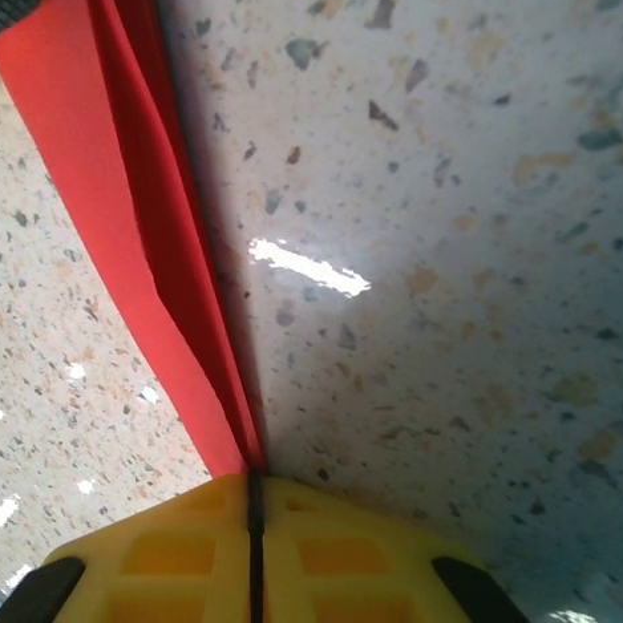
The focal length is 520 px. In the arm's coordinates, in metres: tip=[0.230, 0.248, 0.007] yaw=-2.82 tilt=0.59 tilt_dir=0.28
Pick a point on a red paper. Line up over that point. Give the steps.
Red paper: pixel (83, 71)
Spot straight below the gripper: (263, 495)
Gap right in the picture: about -0.028 m
Gap up in the picture: about 0.071 m
Picture right, in the arm's axes = (cos(yaw), sin(yaw)) = (cos(-2.82), sin(-2.82)) = (-0.949, -0.316)
Picture up, in the arm's axes = (-sin(yaw), cos(yaw)) = (0.316, -0.949)
Move = gap right * picture right + gap up * picture up = -0.028 * (-0.949, -0.316) + 0.071 * (0.316, -0.949) = (0.049, -0.059) m
Target = tip + move = (0.230, 0.248) + (0.049, -0.059) = (0.279, 0.189) m
Length of the move = sqrt(0.049^2 + (-0.059)^2) = 0.077 m
Already lined up (within 0.02 m)? 0.077 >= 0.02, so no
